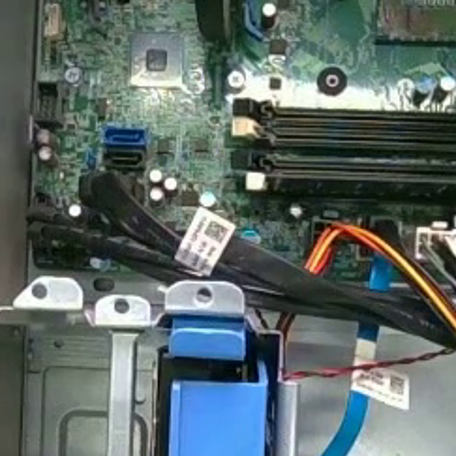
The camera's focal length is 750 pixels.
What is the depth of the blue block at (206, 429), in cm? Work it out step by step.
Actual size ≈ 2.1 cm
Edges: (169, 428), (265, 432)
Size in pixels = √((265 - 169)² + (432 - 428)²) = 96 px
Distance = focal length × actual size / size in pixels = 750 × 2.1 / 96 = 16.4 cm
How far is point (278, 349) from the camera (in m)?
0.175
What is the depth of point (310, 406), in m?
0.321
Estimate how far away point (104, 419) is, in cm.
32.0
